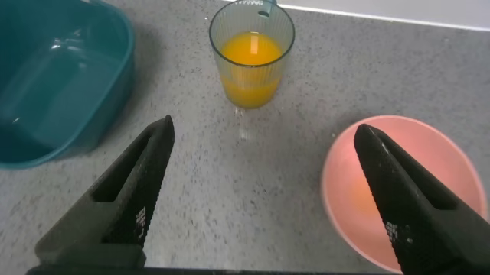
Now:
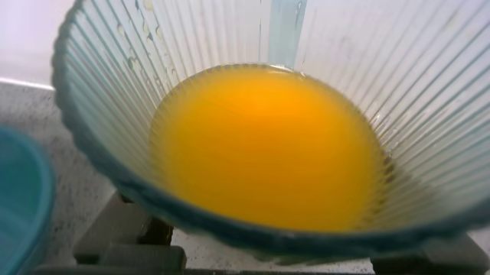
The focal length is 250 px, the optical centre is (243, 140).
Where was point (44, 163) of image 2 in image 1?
[124, 22]
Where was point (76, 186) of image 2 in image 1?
[142, 50]
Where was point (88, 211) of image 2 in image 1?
[151, 63]
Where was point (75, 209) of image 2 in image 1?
[144, 62]
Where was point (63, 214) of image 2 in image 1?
[138, 64]
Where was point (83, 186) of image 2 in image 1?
[146, 50]
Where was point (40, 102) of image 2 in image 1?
out of view
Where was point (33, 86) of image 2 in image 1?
out of view
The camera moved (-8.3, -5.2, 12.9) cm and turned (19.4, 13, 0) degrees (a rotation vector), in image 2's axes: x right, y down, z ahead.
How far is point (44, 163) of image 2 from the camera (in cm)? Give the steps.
Match in image 1: (124, 22)
Lens distortion: small
Corrected for the turn = (124, 22) rotated by (-19.4, -13, 0) degrees = (62, 105)
Disparity in y = 105 - 163 = -58 px
Pixels from centre = 105 - 140 = -35 px
Depth = (focal length * move down - pixels from centre * move ahead) / disparity = (250 * (-5.2) - (-35) * 12.9) / (-58) = (-1300 - (-451.5)) / (-58) = -848.5 / (-58) = 14.6 cm
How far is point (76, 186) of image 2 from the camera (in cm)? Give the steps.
Match in image 1: (142, 50)
Lens distortion: small
Corrected for the turn = (142, 50) rotated by (-19.4, -13, 0) degrees = (77, 133)
Disparity in y = 133 - 186 = -53 px
Pixels from centre = 133 - 140 = -7 px
Depth = (focal length * move down - pixels from centre * move ahead) / disparity = (250 * (-5.2) - (-7) * 12.9) / (-53) = (-1300 - (-90.3)) / (-53) = -1209.7 / (-53) = 22.8 cm
